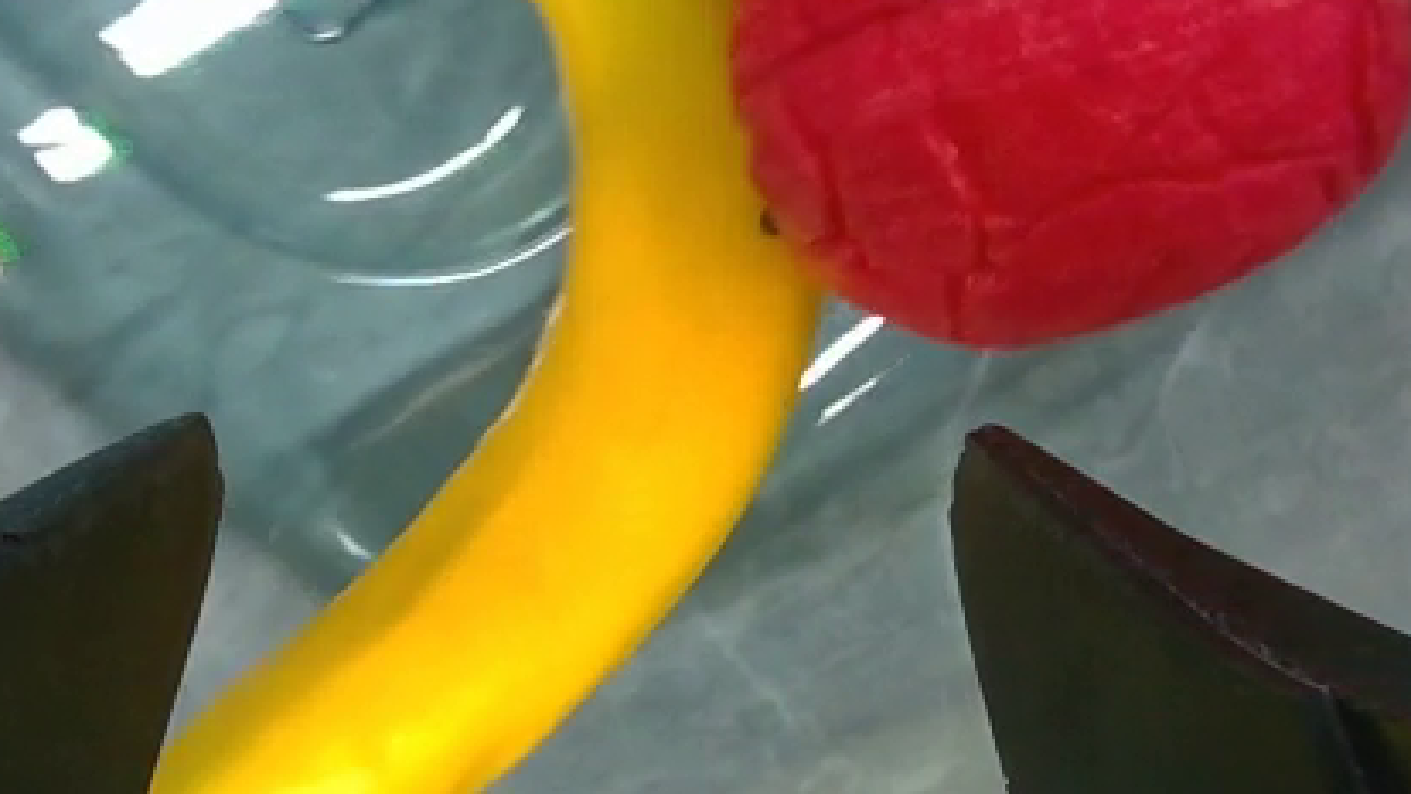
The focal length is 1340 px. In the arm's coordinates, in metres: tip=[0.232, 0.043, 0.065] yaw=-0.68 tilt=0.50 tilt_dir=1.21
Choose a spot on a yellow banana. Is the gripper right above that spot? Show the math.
Yellow banana: pixel (591, 506)
Going straight down, the gripper lands at: (607, 385)
Error right in the picture ≈ -0.002 m
Error up in the picture ≈ -0.015 m
Picture right, in the arm's axes = (cos(yaw), sin(yaw)) = (cos(-0.68), sin(-0.68)) = (0.778, -0.629)
Picture up, in the arm's axes = (-sin(yaw), cos(yaw)) = (0.629, 0.778)
Move = error right * picture right + error up * picture up = -0.002 * (0.778, -0.629) + (-0.015) * (0.629, 0.778) = (-0.011, -0.010) m
Goal = tip + move = (0.232, 0.043) + (-0.011, -0.010) = (0.221, 0.033) m
Distance to move = sqrt((-0.011)^2 + (-0.010)^2) = 0.015 m
Lined up (within 0.02 m)? 0.015 < 0.02, so yes
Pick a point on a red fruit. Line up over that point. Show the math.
Red fruit: pixel (1078, 11)
Going straight down, the gripper lands at: (607, 385)
Error right in the picture ≈ 0.046 m
Error up in the picture ≈ 0.053 m
Picture right, in the arm's axes = (cos(yaw), sin(yaw)) = (cos(-0.68), sin(-0.68)) = (0.778, -0.629)
Picture up, in the arm's axes = (-sin(yaw), cos(yaw)) = (0.629, 0.778)
Move = error right * picture right + error up * picture up = 0.046 * (0.778, -0.629) + 0.053 * (0.629, 0.778) = (0.069, 0.012) m
Goal = tip + move = (0.232, 0.043) + (0.069, 0.012) = (0.301, 0.055) m
Distance to move = sqrt(0.069^2 + 0.012^2) = 0.070 m
Lined up already (within 0.02 m)? 0.070 >= 0.02, so no
